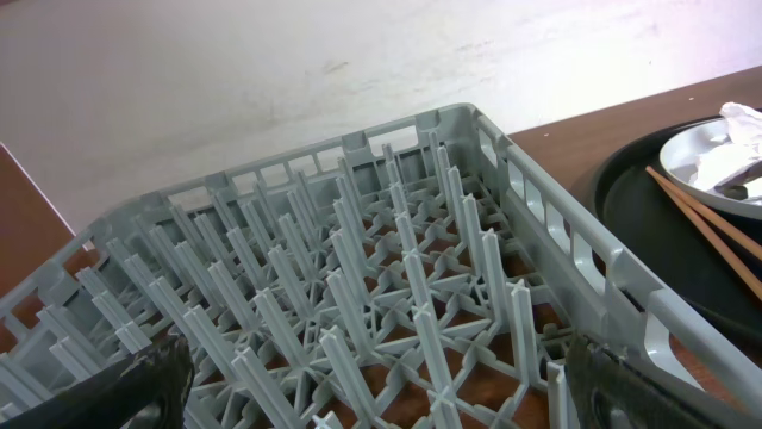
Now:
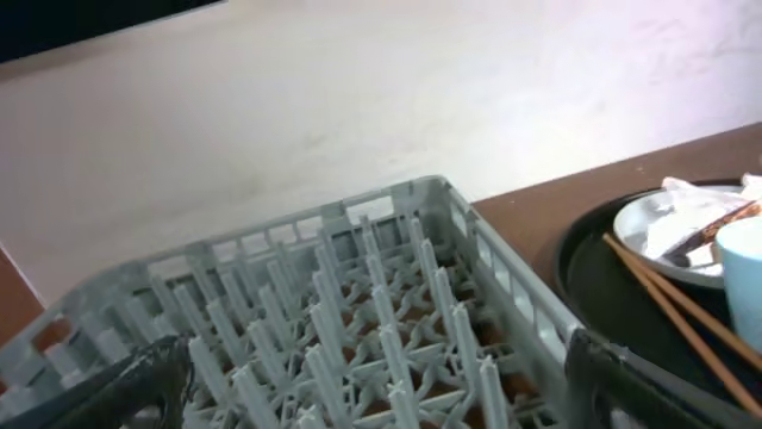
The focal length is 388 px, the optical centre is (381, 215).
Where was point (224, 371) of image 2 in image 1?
[247, 297]
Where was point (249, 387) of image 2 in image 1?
[271, 309]
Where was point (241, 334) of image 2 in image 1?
[263, 264]
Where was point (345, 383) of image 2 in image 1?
[367, 310]
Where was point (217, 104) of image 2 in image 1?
[230, 26]
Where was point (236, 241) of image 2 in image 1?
[255, 173]
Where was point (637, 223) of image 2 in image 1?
[687, 154]
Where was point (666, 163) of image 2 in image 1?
[723, 92]
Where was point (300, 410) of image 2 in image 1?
[322, 331]
